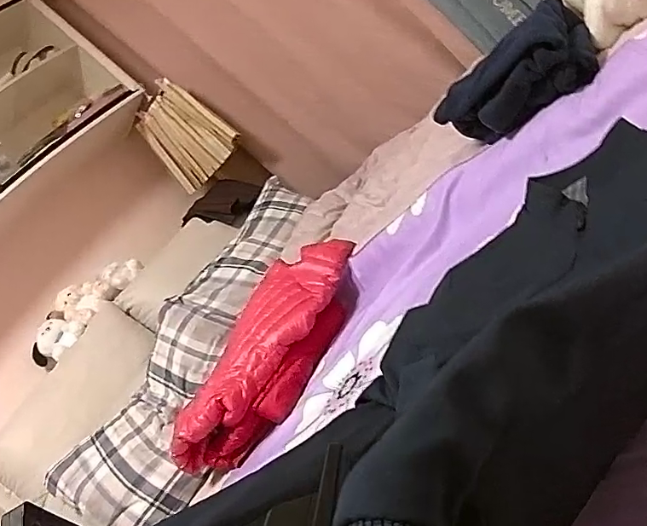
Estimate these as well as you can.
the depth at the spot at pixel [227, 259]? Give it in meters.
~1.59 m
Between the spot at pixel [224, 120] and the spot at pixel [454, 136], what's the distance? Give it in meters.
~1.17 m
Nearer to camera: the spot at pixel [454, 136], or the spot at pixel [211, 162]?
The spot at pixel [454, 136]
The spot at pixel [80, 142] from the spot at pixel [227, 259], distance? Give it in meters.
~0.81 m
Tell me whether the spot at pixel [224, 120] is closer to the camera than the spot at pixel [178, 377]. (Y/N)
N
